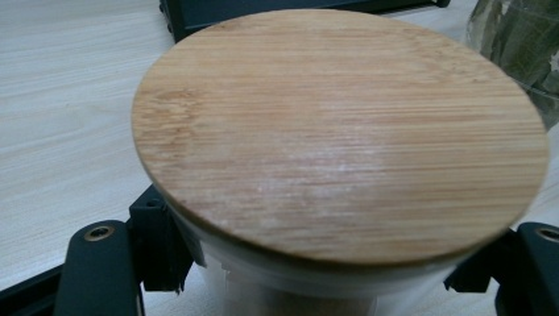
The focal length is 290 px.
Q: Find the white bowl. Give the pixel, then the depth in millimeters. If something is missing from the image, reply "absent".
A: absent
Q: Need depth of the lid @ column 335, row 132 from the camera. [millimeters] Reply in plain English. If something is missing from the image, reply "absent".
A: In this image, the depth of the lid @ column 335, row 132 is roughly 48 millimeters.
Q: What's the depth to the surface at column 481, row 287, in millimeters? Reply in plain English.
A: In this image, the depth of the surface at column 481, row 287 is roughly 75 millimeters.
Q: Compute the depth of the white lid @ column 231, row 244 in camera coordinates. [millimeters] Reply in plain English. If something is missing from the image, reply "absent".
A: absent
